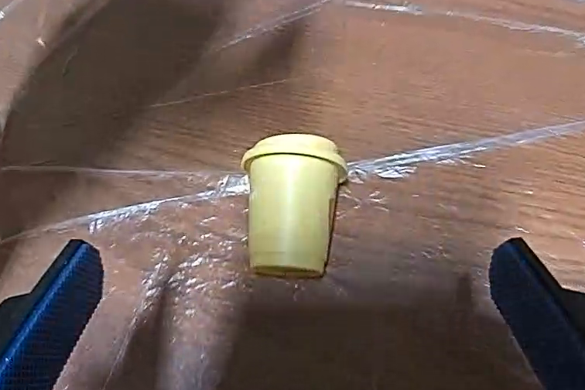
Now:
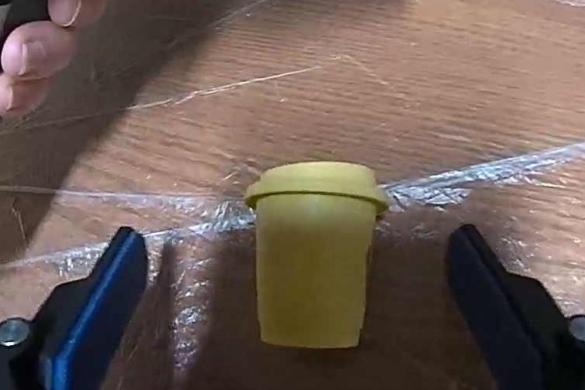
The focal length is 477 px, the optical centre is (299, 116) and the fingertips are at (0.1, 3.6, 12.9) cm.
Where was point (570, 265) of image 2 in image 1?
[495, 225]
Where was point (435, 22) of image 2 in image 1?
[395, 43]
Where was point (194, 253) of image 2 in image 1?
[201, 213]
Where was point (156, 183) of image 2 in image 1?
[171, 162]
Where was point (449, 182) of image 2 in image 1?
[398, 162]
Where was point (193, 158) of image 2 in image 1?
[200, 143]
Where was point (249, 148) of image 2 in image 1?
[245, 136]
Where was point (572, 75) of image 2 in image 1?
[506, 82]
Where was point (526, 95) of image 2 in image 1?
[465, 98]
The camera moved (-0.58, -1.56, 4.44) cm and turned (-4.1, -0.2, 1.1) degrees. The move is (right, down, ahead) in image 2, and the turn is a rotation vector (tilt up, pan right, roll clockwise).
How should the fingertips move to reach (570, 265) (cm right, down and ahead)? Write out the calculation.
Match in image 1: (495, 225)
Lens distortion: too large to triangulate
Depth ~ 11.5 cm
Right of the camera ~ 7.7 cm
Down from the camera ~ 4.2 cm
Offset = (right, down, depth) - fingertips = (7.7, 4.2, 11.5) - (0.1, 3.6, 12.9) = (7.6, 0.6, -1.4) cm
Would the fingertips close on that exact spot? no
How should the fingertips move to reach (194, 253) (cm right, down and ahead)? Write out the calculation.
Match in image 1: (201, 213)
Lens distortion: small
Without the rotation = (201, 213) rotated by (4.1, 0.2, -1.1) degrees = (205, 180)
Shift in y = 180 - 253 = -73 px
Pixels from centre = 180 - 116 = 64 px
Depth = (focal length * move down - pixels from centre * move ahead) / shift = (477 * (-1.56) - 64 * 4.44) / (-73) = (-744.12 - 284.16) / (-73) = -1028.28 / (-73) = 14.1 cm
Right of the camera ~ -3.3 cm
Down from the camera ~ 4.2 cm
Offset = (right, down, depth) - fingertips = (-3.3, 4.2, 14.1) - (0.1, 3.6, 12.9) = (-3.4, 0.6, 1.2) cm
Would the fingertips close on that exact spot? maybe
